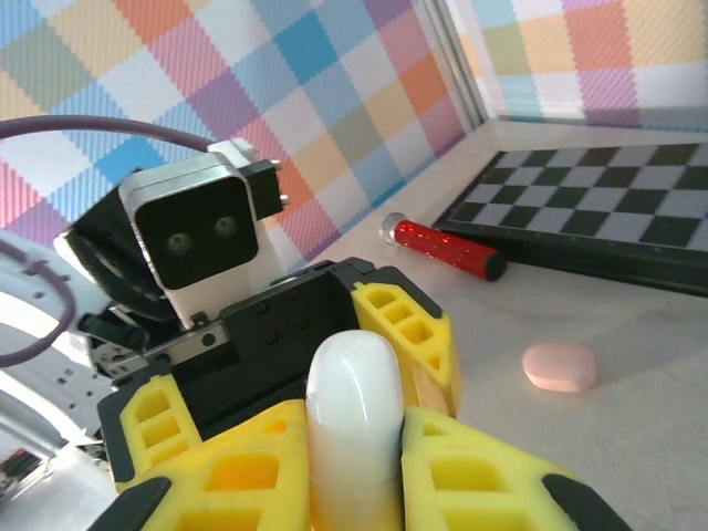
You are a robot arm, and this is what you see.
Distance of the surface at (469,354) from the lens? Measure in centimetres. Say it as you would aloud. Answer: Forty-seven centimetres.
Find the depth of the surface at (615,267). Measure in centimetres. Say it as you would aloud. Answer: Forty-three centimetres.
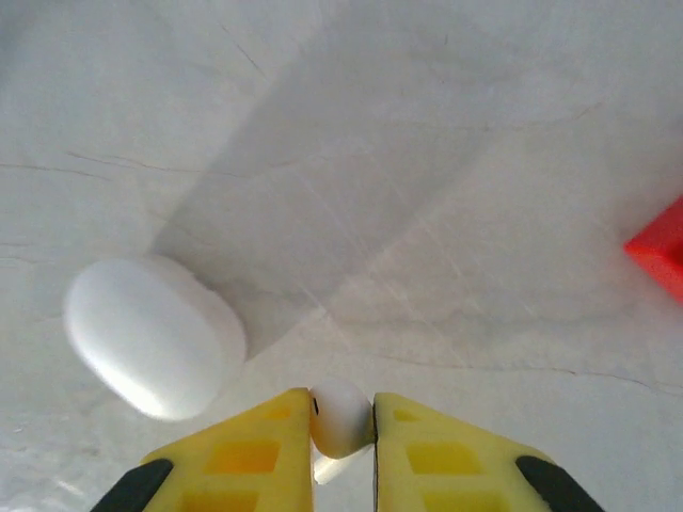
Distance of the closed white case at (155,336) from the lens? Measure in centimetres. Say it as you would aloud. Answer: Thirteen centimetres.
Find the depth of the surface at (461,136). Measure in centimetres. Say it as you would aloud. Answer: Thirteen centimetres.
